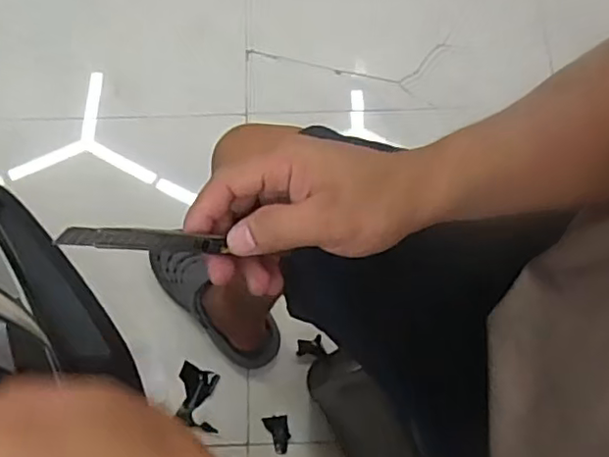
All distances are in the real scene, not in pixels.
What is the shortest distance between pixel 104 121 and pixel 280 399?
61.9cm

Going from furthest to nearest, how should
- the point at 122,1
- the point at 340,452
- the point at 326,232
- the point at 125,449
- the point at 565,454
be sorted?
the point at 122,1
the point at 340,452
the point at 565,454
the point at 326,232
the point at 125,449

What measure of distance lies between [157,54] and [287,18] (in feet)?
0.946

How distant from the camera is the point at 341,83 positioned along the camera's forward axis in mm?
1147

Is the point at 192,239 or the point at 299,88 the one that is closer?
the point at 192,239

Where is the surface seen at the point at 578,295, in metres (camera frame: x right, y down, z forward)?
(0.166, 0.041, 0.373)

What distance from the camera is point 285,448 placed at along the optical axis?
937mm

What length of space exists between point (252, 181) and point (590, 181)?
0.695 feet

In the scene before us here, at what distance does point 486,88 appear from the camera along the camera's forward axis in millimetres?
1184

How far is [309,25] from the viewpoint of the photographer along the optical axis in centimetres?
133.0

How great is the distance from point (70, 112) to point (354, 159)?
1036 mm

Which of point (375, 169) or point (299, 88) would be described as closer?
point (375, 169)

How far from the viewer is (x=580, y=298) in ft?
1.219

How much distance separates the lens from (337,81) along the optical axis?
1150 millimetres

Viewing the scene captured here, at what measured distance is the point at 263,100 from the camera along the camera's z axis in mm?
1154

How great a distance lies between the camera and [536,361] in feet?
1.317

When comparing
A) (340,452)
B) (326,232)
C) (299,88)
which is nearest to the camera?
(326,232)

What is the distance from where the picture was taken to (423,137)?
114.5 cm

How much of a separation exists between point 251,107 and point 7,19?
0.498 m

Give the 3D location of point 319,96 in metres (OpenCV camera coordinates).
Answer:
(0.026, -0.245, 1.146)

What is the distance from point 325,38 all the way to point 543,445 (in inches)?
45.13

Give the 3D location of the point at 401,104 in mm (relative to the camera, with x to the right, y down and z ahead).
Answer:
(179, -230, 1145)

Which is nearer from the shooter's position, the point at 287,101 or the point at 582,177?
the point at 582,177
